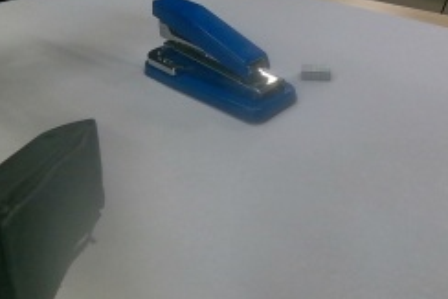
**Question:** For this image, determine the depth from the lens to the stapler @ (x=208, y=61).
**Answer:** about 30.4 cm

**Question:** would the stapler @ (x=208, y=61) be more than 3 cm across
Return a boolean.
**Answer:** true

